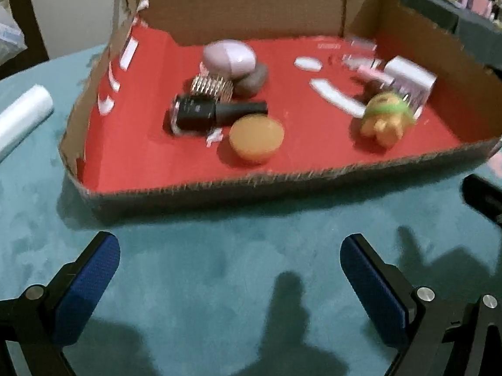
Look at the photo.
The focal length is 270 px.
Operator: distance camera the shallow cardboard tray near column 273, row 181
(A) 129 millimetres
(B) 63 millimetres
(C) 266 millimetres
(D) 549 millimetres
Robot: (A)
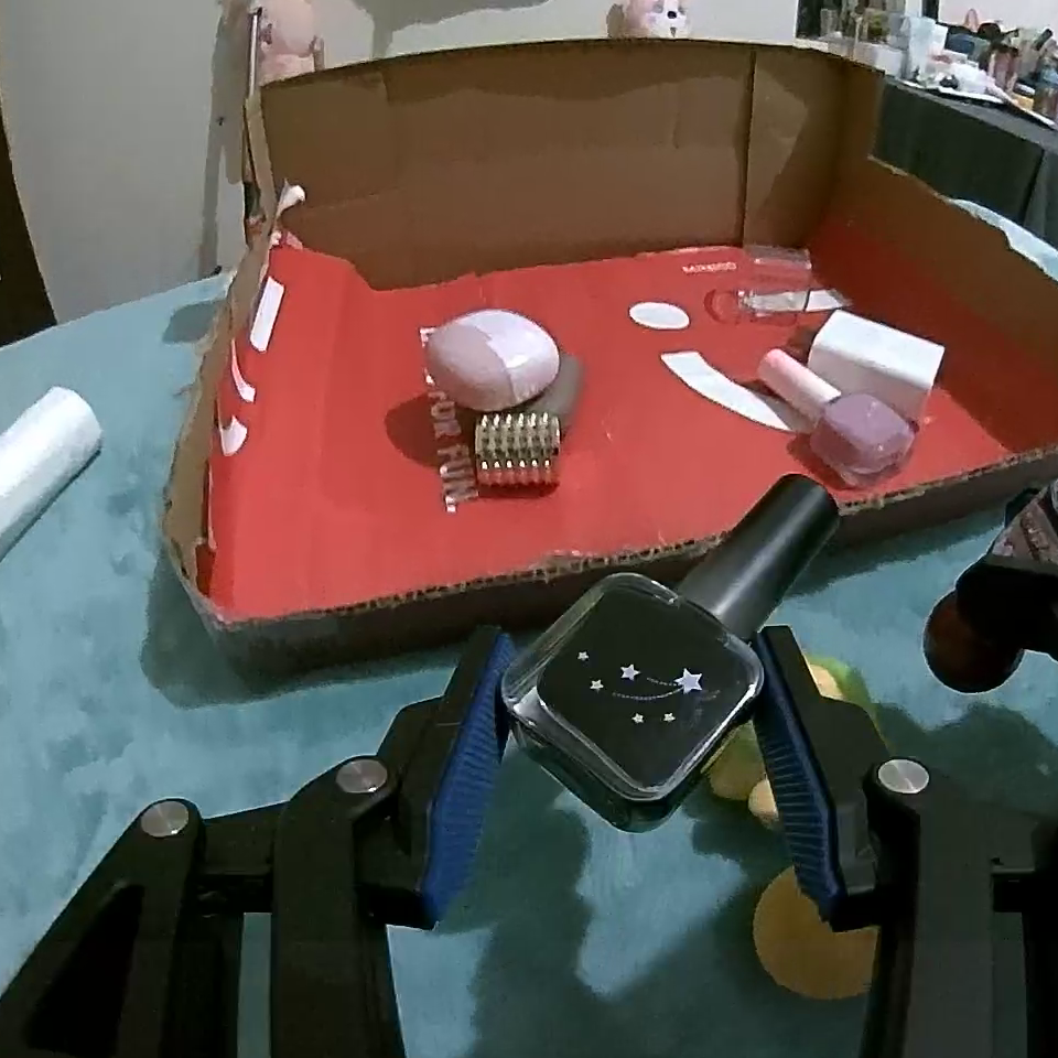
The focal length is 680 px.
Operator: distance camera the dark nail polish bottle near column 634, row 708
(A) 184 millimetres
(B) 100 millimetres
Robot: (B)
